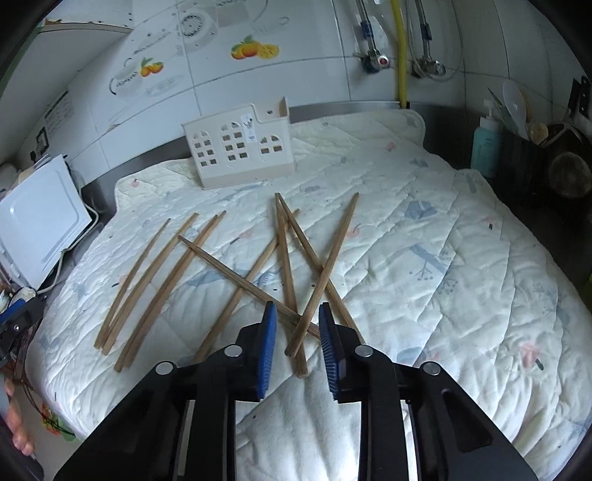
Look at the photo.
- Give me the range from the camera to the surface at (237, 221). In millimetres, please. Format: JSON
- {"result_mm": 292}
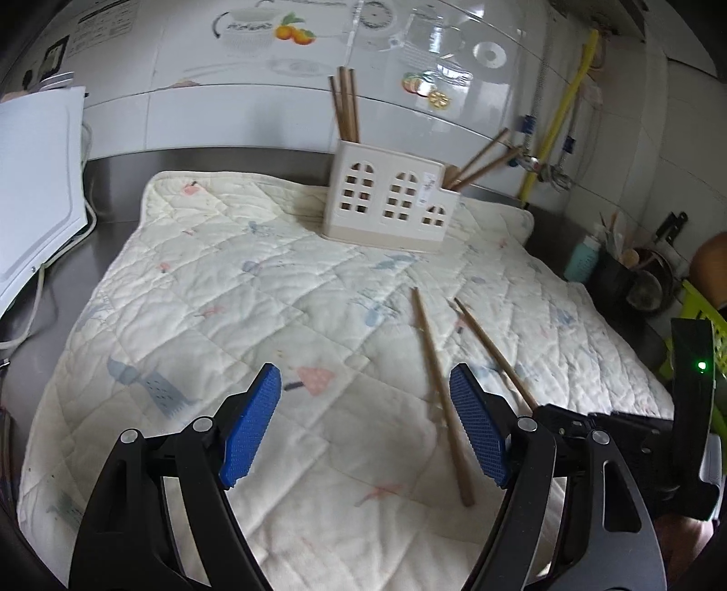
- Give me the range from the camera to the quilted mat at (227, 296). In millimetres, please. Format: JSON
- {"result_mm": 243}
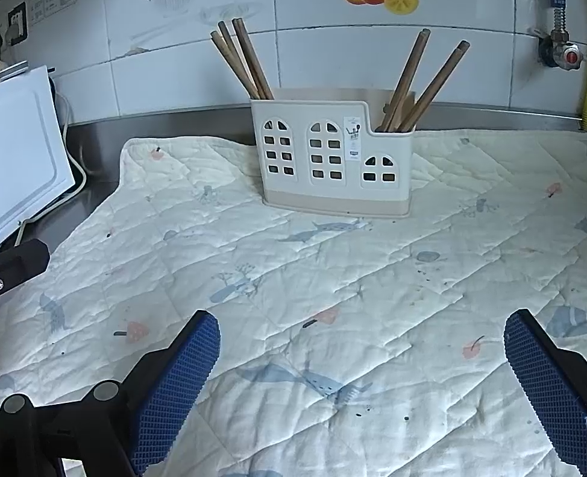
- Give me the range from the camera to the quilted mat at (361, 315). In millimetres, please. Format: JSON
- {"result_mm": 307}
